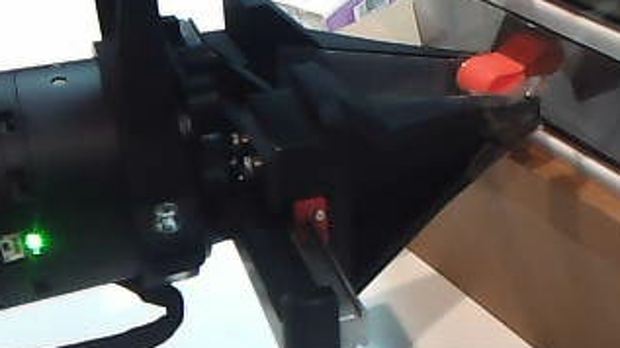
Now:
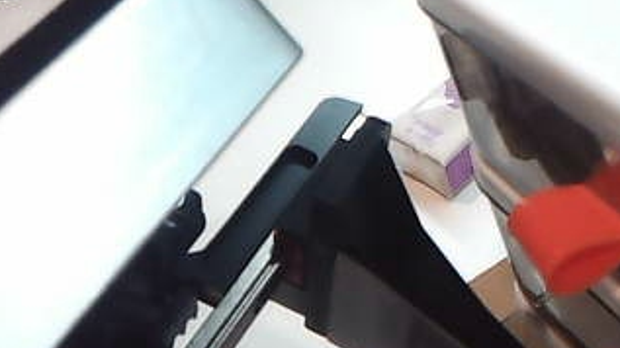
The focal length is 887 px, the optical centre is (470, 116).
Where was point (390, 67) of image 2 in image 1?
out of view
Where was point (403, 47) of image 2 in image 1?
out of view
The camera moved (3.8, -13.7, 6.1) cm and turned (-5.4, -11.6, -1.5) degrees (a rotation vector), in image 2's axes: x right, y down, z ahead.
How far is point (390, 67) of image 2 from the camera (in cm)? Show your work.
Same point in image 1: out of view, so can't triangulate
Depth by eye ≈ 60.4 cm
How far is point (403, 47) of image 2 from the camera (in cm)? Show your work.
Same point in image 1: out of view, so can't triangulate
Depth by eye ≈ 62.0 cm
